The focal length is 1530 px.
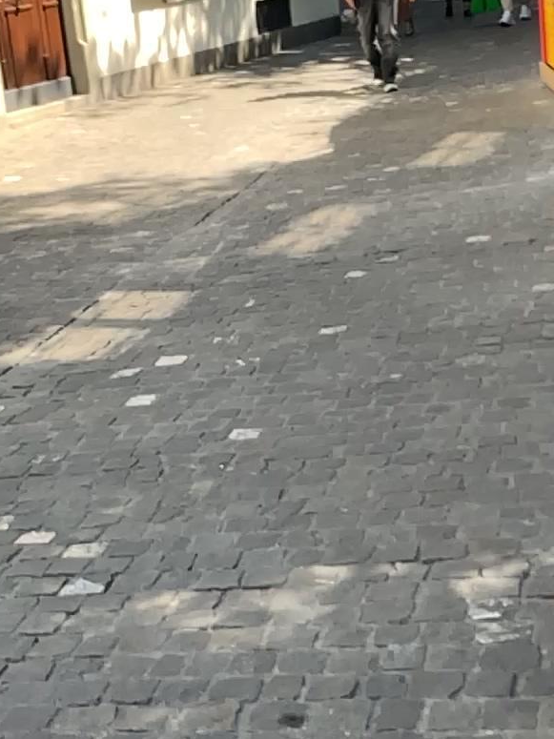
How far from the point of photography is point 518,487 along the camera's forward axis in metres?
3.67

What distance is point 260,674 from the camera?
2925mm

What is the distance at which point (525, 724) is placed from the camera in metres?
2.60

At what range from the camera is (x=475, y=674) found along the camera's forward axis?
2797 millimetres

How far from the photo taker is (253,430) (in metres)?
4.40

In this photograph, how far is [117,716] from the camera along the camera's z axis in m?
2.84
